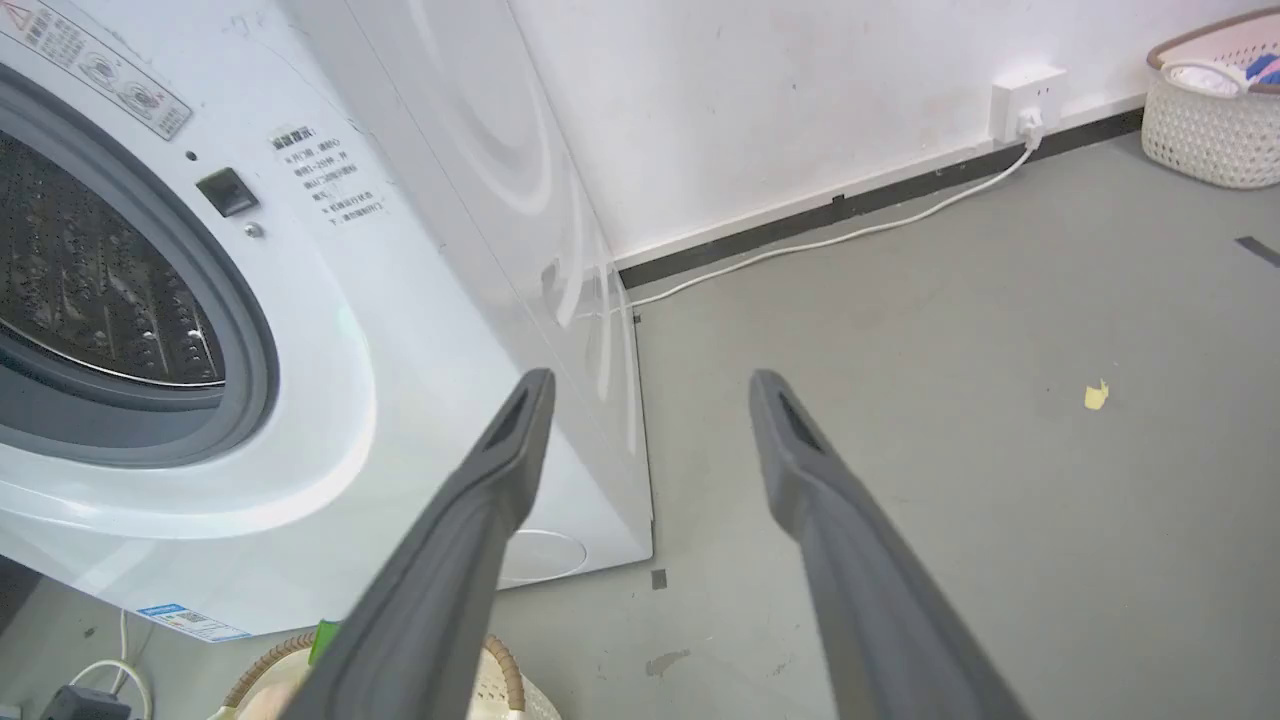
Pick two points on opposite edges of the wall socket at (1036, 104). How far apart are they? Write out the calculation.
Physical size ≈ 10.9 cm
Opposite edges: (991, 104), (1062, 104)
Size in pixels = 1062 − 991 = 71 px
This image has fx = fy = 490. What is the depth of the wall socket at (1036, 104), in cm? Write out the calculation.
Distance from the camera = focal length × physical size ÷ size in pixels = 490 × 10.9 ÷ 71 = 75.2 cm
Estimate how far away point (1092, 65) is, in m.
0.720
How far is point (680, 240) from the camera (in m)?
0.869
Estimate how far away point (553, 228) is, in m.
0.503
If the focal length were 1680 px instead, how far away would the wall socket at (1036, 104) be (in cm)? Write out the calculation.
Distance from the camera = focal length × physical size ÷ size in pixels = 1680 × 10.9 ÷ 71 = 257.9 cm
